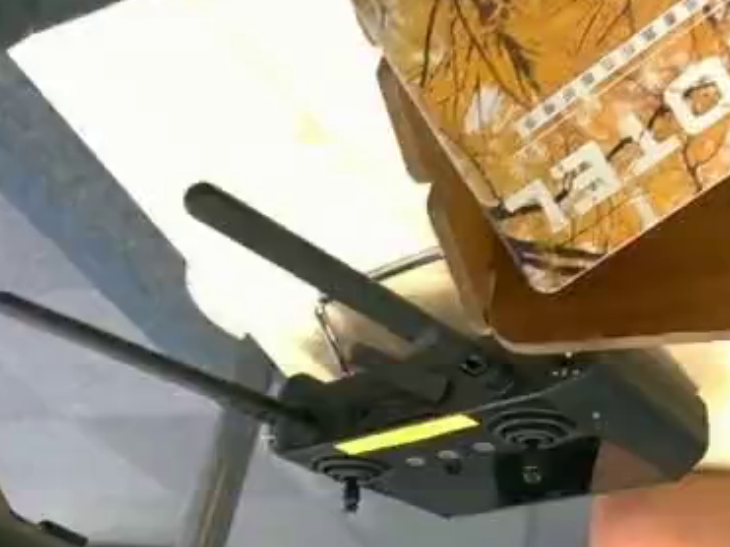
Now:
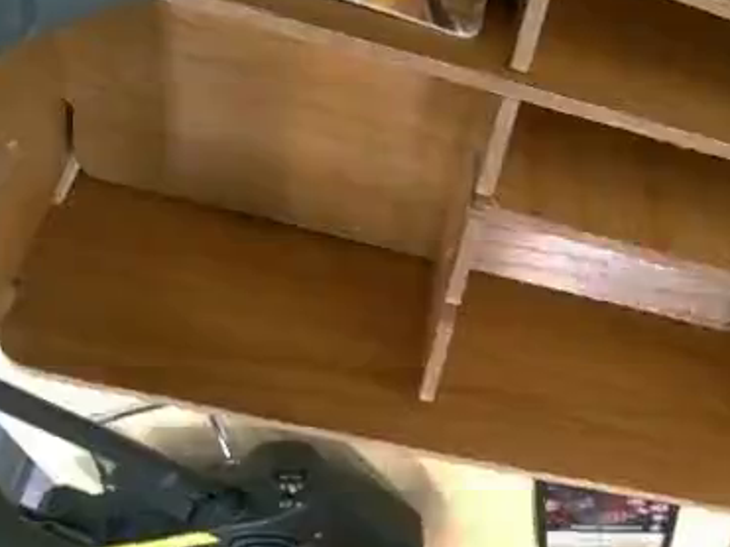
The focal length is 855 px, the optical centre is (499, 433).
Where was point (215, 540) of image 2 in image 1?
[473, 423]
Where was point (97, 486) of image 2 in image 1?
[333, 373]
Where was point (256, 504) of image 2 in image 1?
[525, 376]
